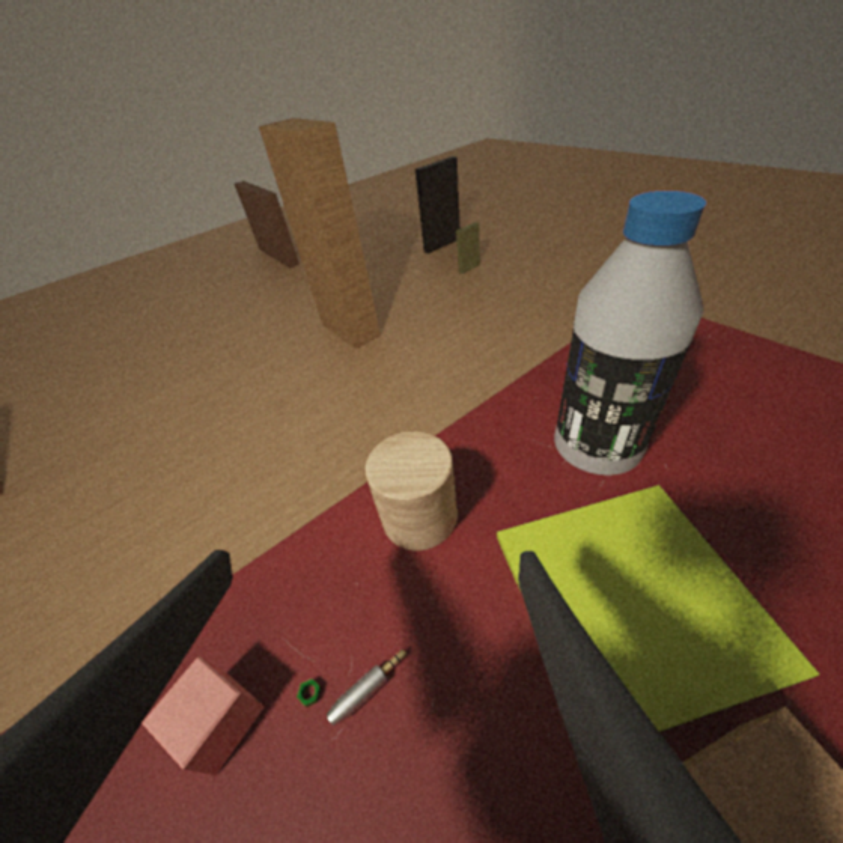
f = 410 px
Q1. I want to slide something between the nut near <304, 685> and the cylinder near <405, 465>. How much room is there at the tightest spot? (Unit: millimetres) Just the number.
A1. 81

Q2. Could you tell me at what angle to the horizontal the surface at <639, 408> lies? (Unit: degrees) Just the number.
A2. 90

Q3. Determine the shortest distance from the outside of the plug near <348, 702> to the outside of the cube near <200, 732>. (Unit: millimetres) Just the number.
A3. 33

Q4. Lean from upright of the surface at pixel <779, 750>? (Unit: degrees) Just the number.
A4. 90

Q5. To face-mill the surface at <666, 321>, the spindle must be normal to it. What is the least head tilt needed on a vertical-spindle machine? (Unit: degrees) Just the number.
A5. 62

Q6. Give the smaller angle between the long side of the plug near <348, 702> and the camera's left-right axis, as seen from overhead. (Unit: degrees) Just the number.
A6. 39

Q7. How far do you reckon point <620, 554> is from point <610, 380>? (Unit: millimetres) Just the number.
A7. 96

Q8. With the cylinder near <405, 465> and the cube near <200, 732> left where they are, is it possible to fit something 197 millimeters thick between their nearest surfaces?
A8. no

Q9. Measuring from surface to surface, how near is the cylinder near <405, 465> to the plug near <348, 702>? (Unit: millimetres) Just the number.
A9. 56

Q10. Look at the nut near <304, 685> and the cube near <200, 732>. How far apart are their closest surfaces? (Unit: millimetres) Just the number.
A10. 17

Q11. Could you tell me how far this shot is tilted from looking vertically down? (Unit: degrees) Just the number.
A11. 46

